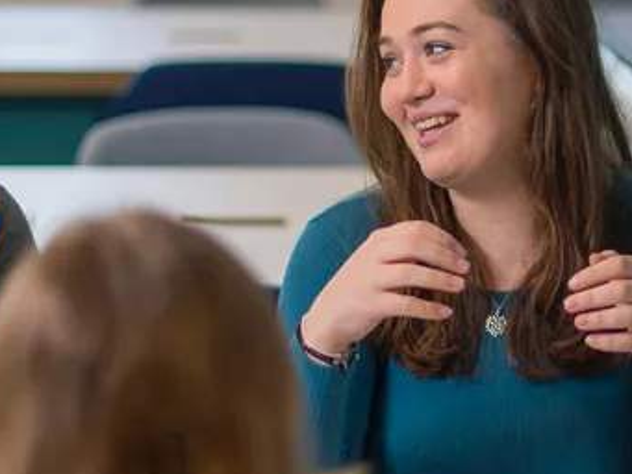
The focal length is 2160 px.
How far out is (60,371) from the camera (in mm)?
915

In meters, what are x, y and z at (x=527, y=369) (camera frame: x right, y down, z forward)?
(0.20, 0.13, 2.06)

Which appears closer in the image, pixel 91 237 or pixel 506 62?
pixel 91 237

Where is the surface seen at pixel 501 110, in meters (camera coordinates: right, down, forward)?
(0.18, -0.12, 2.08)

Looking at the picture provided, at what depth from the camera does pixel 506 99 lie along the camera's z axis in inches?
82.0

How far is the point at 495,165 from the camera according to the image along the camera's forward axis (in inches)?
82.8

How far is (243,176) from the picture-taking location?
141 inches

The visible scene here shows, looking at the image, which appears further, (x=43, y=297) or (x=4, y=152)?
(x=4, y=152)

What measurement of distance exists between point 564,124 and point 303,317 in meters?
0.31

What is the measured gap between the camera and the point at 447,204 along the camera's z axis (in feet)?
7.08

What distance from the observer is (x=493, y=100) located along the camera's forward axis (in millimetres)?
2072

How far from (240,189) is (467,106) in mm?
1449

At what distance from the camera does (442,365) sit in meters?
2.08

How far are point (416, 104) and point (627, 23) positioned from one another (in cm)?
122

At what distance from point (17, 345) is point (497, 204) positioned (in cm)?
125

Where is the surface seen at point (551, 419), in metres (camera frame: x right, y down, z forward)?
(0.23, 0.17, 2.07)

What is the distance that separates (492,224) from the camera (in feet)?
7.01

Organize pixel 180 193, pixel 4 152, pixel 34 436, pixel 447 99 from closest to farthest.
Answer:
pixel 34 436 → pixel 447 99 → pixel 180 193 → pixel 4 152

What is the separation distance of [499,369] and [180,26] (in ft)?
11.3

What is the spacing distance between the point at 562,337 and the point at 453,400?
4.8 inches

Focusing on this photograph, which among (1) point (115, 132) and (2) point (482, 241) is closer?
(2) point (482, 241)

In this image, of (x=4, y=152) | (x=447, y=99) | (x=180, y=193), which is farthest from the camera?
(x=4, y=152)

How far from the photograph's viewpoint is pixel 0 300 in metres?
0.97
